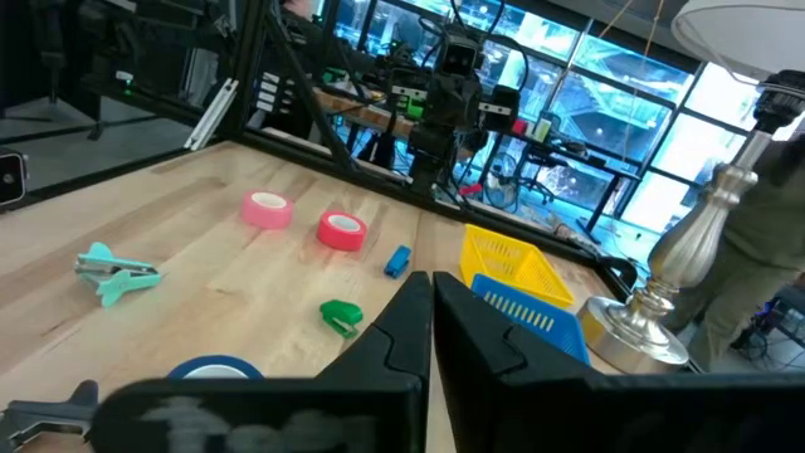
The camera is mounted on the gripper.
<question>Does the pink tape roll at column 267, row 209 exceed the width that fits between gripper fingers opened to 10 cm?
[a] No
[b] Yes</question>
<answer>a</answer>
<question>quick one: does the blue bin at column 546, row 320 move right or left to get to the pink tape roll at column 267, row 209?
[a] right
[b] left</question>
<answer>b</answer>
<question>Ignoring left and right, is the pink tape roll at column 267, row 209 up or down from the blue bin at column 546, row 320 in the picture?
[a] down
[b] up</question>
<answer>b</answer>
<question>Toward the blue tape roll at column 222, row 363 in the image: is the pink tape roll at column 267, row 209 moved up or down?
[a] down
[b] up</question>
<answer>a</answer>
